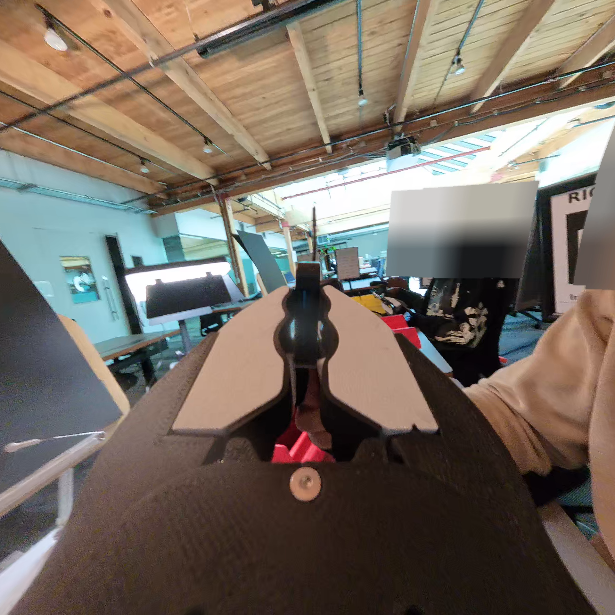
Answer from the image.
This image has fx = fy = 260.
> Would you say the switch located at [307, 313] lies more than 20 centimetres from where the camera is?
no
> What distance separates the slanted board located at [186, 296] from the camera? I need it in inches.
~22.1 inches
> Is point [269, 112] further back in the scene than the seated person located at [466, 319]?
yes
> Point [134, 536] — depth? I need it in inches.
~1.7 inches
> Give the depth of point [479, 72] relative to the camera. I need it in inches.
~142.3 inches
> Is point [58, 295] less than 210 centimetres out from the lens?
no
